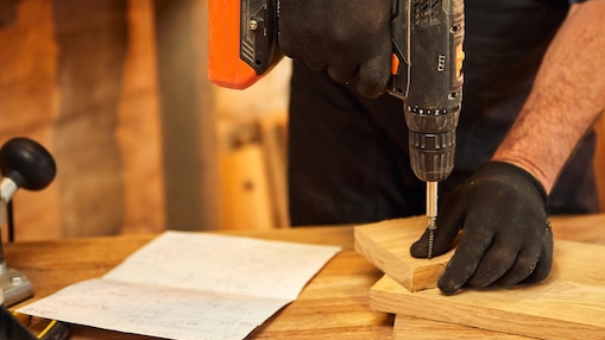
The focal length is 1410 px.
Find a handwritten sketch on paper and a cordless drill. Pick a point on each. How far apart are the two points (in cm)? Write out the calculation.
Handwritten sketch on paper: pixel (191, 288), depth ~ 121.2 cm
Cordless drill: pixel (409, 35), depth ~ 109.3 cm
Gap across the image ~ 27.9 cm
Depth gap = 121.2 - 109.3 = 11.9 cm
Straight-line distance = sqrt(gap across the image**2 + depth gap**2) = sqrt(27.9**2 + 11.9**2) = 30.3 cm
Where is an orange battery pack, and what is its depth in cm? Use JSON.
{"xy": [228, 20], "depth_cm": 112.6}
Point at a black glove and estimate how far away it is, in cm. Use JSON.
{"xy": [335, 0], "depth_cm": 107.7}
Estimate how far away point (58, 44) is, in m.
1.776
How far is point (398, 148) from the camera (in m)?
1.415
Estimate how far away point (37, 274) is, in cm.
125.2
